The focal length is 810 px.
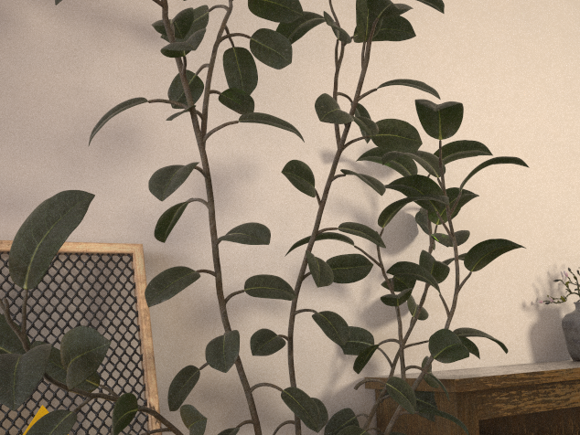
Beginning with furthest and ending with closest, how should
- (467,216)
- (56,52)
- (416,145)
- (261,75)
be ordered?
(467,216) → (261,75) → (56,52) → (416,145)

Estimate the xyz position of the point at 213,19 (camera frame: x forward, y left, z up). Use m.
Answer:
(2.65, 0.25, 0.64)

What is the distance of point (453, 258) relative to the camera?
2817 mm

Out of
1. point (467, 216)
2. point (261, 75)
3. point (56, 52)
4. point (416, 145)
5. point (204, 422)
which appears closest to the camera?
point (204, 422)

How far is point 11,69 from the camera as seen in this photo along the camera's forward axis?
7.52 feet

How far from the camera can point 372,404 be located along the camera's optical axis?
2752mm

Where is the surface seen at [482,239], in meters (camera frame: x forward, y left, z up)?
(3.14, -0.76, -0.09)

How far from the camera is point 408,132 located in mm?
2191

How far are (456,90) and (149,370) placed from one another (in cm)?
169

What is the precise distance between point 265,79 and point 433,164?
0.69m

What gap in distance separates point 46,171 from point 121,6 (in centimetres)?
57

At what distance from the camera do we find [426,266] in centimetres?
264

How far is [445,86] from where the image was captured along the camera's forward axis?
124 inches

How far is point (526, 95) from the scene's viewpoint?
11.1 feet

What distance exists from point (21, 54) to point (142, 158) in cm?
44

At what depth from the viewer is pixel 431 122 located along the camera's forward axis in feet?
7.45

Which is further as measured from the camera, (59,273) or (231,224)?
(231,224)

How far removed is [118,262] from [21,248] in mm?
652

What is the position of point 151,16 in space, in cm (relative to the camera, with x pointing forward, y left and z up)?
(254, 42, 62)

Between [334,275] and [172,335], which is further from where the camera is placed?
[172,335]

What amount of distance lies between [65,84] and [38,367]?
113 cm

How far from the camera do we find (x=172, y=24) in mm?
1808

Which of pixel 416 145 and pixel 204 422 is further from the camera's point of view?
pixel 416 145
